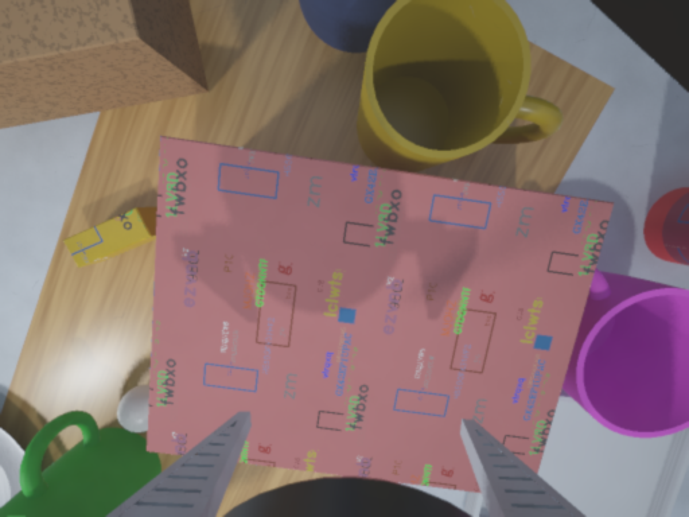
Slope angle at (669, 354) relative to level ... 87°
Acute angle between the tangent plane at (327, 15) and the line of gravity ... 0°
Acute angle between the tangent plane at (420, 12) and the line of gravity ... 0°
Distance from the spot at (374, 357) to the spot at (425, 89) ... 7 inches
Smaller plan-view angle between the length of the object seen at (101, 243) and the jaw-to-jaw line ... 23°
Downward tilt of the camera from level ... 80°
